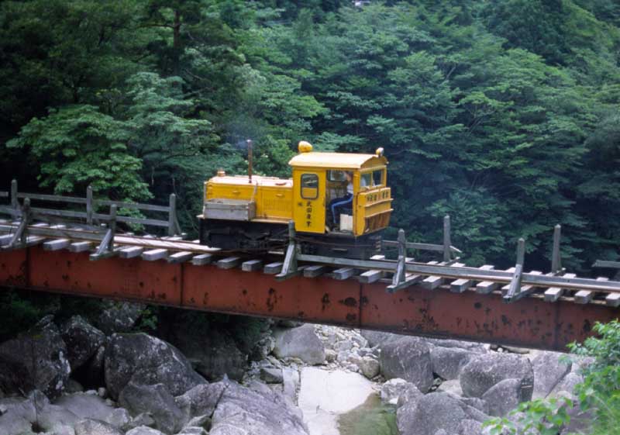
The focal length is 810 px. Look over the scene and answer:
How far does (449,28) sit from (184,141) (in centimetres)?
2094

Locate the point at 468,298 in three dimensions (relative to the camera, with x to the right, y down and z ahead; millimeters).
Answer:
(3073, 1563, 15664)

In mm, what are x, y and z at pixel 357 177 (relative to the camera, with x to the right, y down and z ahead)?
(969, -803, 16422)

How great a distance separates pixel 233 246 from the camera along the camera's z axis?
1767 centimetres

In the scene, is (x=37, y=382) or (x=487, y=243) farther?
(x=487, y=243)

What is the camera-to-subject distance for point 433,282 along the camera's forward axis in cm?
1531

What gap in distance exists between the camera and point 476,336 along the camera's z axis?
15797 millimetres

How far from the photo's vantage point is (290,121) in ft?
116

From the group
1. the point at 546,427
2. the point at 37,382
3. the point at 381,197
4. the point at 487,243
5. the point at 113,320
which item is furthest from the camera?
the point at 487,243

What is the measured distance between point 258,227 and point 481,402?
9.83 metres

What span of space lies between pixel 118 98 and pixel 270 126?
6.74 meters

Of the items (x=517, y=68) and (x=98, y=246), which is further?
(x=517, y=68)

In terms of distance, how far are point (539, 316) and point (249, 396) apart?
34.0 feet

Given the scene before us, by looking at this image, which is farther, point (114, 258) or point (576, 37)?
point (576, 37)

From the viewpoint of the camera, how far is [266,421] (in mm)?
21391

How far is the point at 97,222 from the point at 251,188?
6.46 metres

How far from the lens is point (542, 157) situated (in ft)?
130

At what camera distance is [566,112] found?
39906 millimetres

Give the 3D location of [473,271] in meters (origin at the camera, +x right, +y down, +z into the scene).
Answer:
(3.17, 1.05, 15.61)

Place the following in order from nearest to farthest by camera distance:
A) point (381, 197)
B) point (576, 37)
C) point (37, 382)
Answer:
point (381, 197) < point (37, 382) < point (576, 37)

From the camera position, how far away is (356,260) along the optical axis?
53.4ft

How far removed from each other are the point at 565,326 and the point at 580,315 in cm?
35

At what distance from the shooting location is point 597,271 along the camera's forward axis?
39594 millimetres
